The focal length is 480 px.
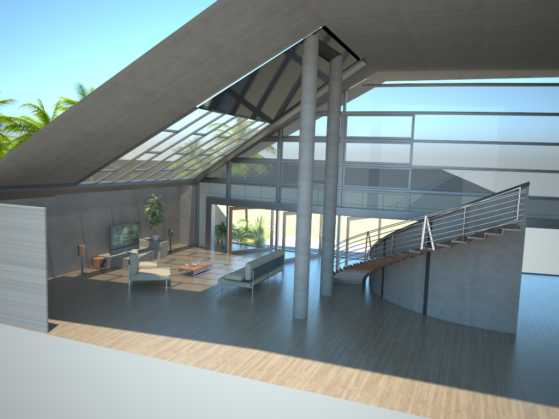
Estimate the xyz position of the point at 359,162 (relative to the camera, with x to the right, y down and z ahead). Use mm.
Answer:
(2908, -1697, 17603)

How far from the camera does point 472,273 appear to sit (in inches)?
467

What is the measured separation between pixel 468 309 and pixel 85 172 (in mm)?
10993

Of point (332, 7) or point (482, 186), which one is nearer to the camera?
point (332, 7)

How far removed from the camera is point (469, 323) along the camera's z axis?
39.3ft

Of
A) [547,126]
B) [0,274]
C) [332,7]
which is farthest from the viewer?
[547,126]

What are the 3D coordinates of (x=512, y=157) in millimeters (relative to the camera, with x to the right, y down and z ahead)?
(7806, -1730, 16232)

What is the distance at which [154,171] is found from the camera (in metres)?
16.7

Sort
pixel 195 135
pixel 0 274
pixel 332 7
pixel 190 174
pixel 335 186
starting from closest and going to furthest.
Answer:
1. pixel 332 7
2. pixel 0 274
3. pixel 335 186
4. pixel 195 135
5. pixel 190 174

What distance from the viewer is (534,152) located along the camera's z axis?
1608 centimetres

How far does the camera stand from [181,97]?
11733mm

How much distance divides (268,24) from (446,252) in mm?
6990

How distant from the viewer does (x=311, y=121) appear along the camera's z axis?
11.6 meters

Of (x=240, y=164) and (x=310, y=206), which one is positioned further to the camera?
(x=240, y=164)

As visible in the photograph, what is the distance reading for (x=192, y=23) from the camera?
870 centimetres

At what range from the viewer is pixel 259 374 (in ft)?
29.3

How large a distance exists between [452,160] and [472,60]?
3443 millimetres

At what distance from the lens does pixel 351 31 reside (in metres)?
11.8

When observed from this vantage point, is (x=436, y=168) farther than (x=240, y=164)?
No

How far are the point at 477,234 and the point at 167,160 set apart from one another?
9.97m

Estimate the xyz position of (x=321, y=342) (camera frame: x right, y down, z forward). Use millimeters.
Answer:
(915, 2913, 10608)

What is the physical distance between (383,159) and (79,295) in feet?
35.7

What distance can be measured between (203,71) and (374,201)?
8.88 meters
